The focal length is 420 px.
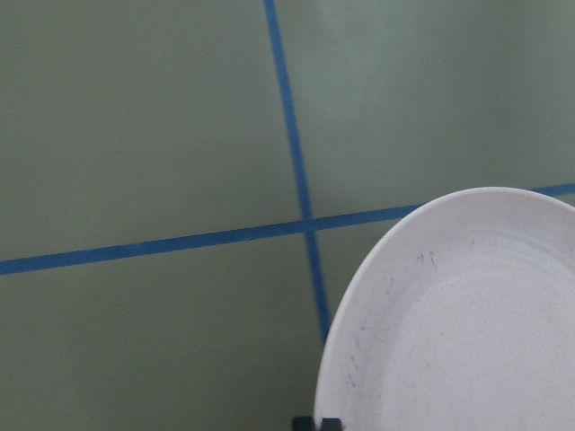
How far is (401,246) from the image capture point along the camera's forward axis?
203 mm

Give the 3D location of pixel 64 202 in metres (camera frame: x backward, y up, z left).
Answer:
(-0.315, 0.012, 0.169)

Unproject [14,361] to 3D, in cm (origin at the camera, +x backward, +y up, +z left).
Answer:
(-28.3, -9.8, 18.6)

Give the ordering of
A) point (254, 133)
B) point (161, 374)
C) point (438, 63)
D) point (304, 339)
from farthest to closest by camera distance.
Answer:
1. point (438, 63)
2. point (254, 133)
3. point (304, 339)
4. point (161, 374)

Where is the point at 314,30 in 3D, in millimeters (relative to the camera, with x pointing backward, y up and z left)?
(-404, 182, -26)

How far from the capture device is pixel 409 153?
390 millimetres

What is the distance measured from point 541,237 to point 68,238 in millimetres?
313

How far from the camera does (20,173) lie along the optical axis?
31.4 centimetres

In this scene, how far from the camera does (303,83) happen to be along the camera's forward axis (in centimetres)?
38.5

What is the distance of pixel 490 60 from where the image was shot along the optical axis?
1.447ft

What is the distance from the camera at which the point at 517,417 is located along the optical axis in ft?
0.690

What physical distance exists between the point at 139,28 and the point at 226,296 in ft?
0.806

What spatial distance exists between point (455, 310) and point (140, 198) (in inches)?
9.42

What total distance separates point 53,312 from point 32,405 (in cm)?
6.1

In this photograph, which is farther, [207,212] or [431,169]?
[431,169]

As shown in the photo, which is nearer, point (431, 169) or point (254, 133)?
point (254, 133)

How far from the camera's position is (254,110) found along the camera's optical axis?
0.368 meters

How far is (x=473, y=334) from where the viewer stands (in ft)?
0.706

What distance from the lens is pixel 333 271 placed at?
34.6 cm

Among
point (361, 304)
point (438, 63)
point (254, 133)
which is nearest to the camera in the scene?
point (361, 304)

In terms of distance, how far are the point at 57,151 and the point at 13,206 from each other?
0.170ft

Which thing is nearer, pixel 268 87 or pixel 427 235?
pixel 427 235

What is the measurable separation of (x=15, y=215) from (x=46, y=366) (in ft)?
0.367
